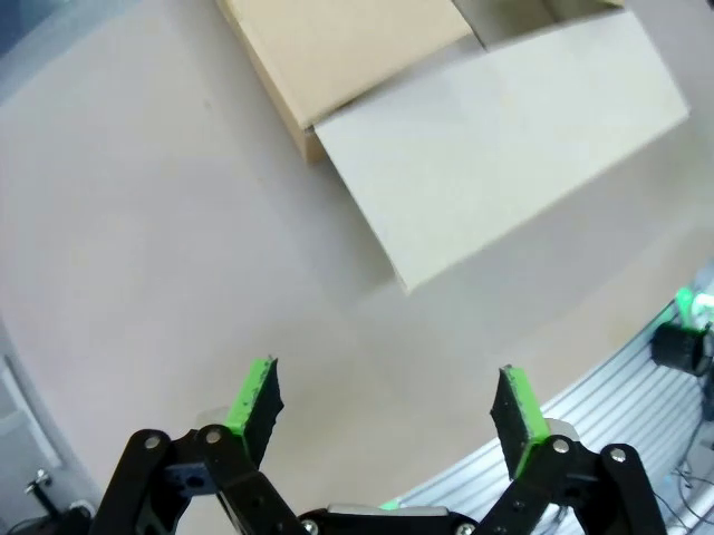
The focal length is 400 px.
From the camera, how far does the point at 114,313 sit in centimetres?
32.7

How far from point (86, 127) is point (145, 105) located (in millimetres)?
67

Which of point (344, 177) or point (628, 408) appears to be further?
point (628, 408)

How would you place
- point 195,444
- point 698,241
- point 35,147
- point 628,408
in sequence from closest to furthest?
1. point 195,444
2. point 35,147
3. point 698,241
4. point 628,408

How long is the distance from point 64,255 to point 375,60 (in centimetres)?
32.7

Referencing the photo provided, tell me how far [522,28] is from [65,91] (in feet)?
1.568

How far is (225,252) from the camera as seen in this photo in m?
0.336

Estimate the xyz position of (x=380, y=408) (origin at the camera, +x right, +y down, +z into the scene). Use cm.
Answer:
(2.2, 12.5, 35.9)

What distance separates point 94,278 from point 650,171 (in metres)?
0.608

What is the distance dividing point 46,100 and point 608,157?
0.523m

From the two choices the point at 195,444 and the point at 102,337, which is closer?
the point at 195,444

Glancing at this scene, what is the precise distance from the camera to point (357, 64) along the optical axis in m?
0.234

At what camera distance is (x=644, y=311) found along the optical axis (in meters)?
0.389

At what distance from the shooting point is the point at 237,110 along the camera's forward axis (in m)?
0.329

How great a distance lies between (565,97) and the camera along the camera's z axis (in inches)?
9.82

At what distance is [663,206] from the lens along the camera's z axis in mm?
384

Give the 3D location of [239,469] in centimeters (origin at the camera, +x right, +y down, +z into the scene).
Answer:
(-2.8, 4.7, 8.7)

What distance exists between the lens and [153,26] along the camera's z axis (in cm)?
31.2

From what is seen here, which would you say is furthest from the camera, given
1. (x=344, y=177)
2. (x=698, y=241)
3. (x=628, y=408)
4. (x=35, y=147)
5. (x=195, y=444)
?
(x=628, y=408)

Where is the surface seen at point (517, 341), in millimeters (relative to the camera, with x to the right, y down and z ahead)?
(155, 67, 370)

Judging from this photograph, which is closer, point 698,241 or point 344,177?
point 344,177

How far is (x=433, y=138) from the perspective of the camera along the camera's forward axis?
24.1 centimetres

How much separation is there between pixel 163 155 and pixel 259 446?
300 millimetres
